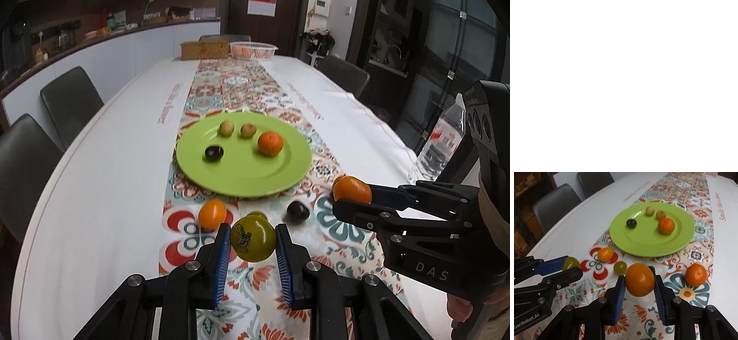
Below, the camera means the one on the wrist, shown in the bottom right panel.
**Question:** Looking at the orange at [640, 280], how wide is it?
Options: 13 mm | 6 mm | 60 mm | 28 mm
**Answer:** 28 mm

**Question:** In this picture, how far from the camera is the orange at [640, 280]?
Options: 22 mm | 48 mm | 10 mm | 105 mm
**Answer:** 105 mm

